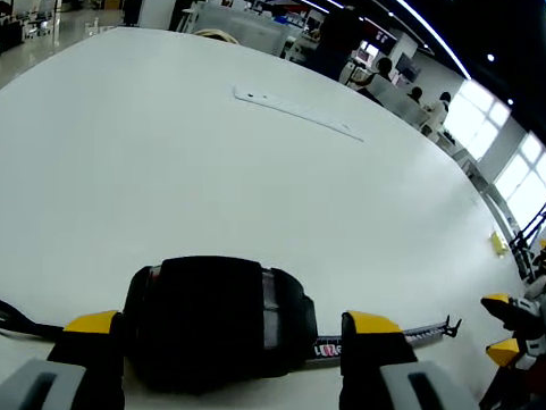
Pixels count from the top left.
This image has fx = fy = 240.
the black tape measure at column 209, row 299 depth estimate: 0.075 metres.
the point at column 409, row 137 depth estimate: 0.859 metres.
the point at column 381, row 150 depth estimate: 0.525 metres.
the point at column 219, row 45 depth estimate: 0.673 metres.
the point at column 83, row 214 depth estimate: 0.141 metres.
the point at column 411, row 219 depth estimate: 0.356 metres.
